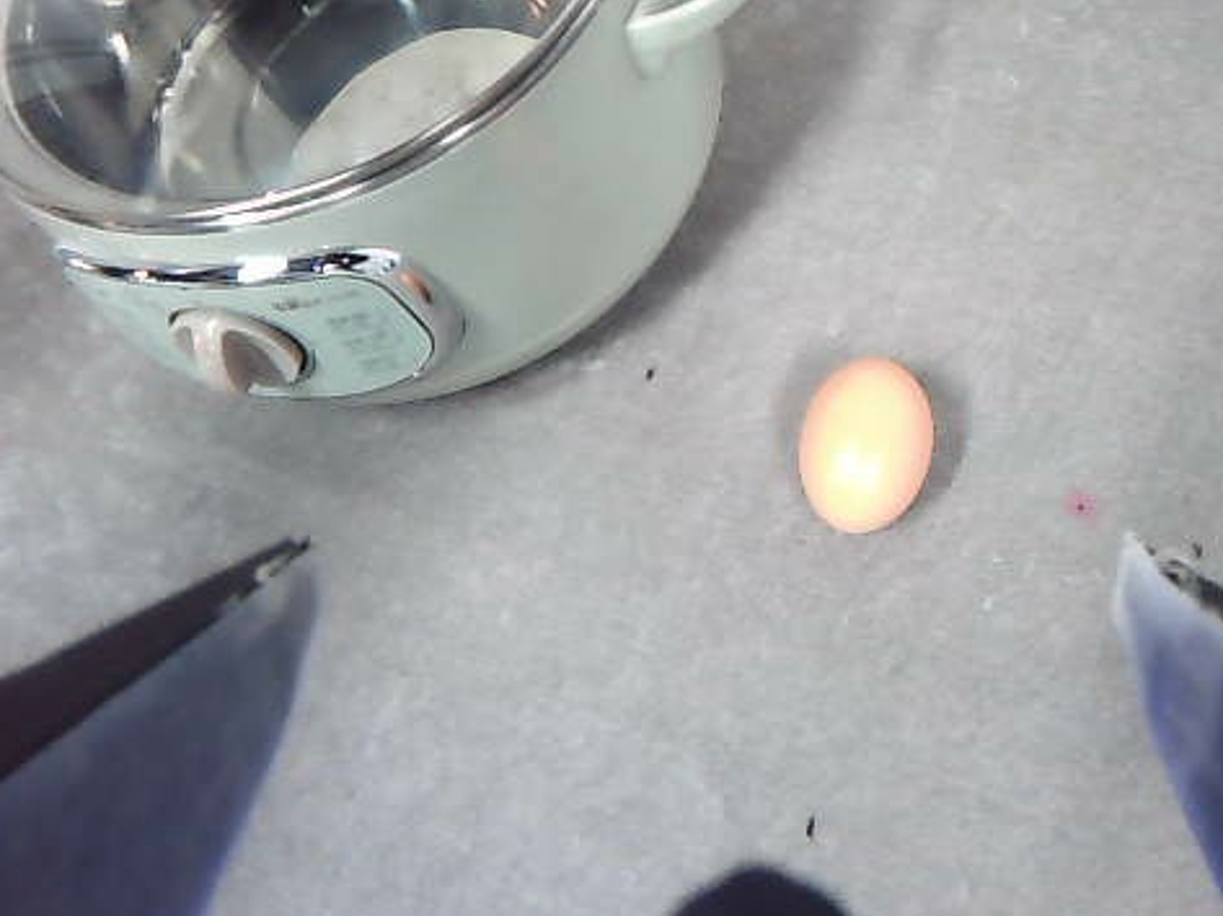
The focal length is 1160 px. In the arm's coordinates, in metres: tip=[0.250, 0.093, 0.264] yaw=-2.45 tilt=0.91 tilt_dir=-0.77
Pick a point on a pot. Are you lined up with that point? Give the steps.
Pot: at (572, 197)
Going straight down, the gripper lands at: (854, 857)
Gap right in the image ~ -0.075 m
Gap up in the image ~ 0.179 m
Image right, in the arm's axes = (cos(yaw), sin(yaw)) = (cos(-2.45), sin(-2.45)) = (-0.770, -0.638)
Image up, in the arm's axes = (-sin(yaw), cos(yaw)) = (0.638, -0.770)
Move = gap right * image right + gap up * image up = -0.075 * (-0.770, -0.638) + 0.179 * (0.638, -0.770) = (0.172, -0.090) m
Goal = tip + move = (0.250, 0.093) + (0.172, -0.090) = (0.422, 0.003) m
Length of the move = sqrt(0.172**2 + (-0.090)**2) = 0.194 m
Lined up (within 0.02 m)? 0.194 >= 0.02, so no
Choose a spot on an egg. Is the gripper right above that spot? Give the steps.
Egg: at (864, 446)
Going straight down, the gripper lands at: (854, 857)
Gap right in the image ~ 0.011 m
Gap up in the image ~ 0.114 m
Image right, in the arm's axes = (cos(yaw), sin(yaw)) = (cos(-2.45), sin(-2.45)) = (-0.770, -0.638)
Image up, in the arm's axes = (-sin(yaw), cos(yaw)) = (0.638, -0.770)
Move = gap right * image right + gap up * image up = 0.011 * (-0.770, -0.638) + 0.114 * (0.638, -0.770) = (0.064, -0.095) m
Goal = tip + move = (0.250, 0.093) + (0.064, -0.095) = (0.314, -0.002) m
Length of the move = sqrt(0.064**2 + (-0.095)**2) = 0.115 m
Lined up (within 0.02 m)? 0.115 >= 0.02, so no
